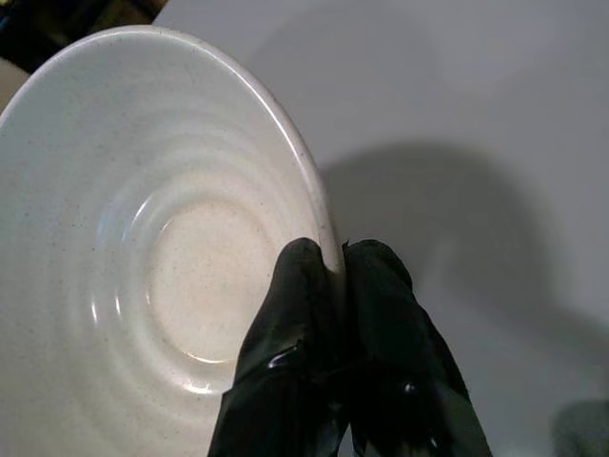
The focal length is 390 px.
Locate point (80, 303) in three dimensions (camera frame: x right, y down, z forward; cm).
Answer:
(-9.6, 3.4, 16.5)

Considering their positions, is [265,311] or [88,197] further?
[88,197]

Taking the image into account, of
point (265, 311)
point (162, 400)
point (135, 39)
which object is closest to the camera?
point (265, 311)

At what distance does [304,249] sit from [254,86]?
0.039 meters

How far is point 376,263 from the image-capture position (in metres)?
0.076

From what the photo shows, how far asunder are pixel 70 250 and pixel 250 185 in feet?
0.300

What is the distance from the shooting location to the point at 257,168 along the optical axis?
12.5cm

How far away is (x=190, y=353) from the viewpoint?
5.99 inches

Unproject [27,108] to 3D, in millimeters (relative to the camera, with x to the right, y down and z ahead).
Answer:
(-101, -42, 140)

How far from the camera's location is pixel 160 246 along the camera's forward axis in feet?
0.527

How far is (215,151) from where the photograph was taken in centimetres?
13.6

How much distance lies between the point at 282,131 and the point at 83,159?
11.0cm

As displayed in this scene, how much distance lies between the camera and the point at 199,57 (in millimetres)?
99

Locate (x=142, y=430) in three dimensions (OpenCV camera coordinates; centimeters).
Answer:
(-6.2, 7.9, 14.7)

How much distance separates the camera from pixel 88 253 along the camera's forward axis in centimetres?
16.5

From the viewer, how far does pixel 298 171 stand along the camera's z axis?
81 mm

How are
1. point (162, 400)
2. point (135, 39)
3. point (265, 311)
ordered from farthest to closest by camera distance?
point (162, 400) → point (135, 39) → point (265, 311)

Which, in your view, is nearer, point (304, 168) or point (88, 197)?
point (304, 168)

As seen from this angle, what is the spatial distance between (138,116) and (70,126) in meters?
0.029

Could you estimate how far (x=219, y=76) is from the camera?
10.0cm

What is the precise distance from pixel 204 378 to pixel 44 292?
0.080 meters

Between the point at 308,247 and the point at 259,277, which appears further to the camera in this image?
the point at 259,277

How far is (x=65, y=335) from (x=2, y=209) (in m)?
0.057
